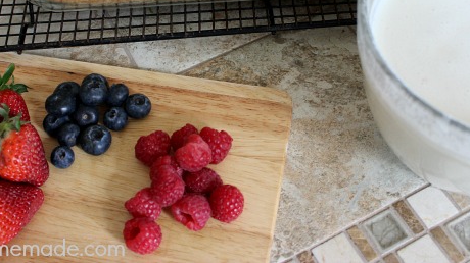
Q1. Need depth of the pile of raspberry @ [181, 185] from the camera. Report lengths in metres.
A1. roughly 0.487 m

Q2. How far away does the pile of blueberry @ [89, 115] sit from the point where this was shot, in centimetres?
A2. roughly 52.5 cm

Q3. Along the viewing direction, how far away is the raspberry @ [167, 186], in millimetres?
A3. roughly 484 mm

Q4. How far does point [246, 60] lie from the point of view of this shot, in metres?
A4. roughly 0.572 m

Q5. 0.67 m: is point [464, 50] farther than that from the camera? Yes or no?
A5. no

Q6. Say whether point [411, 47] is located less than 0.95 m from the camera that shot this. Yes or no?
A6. yes

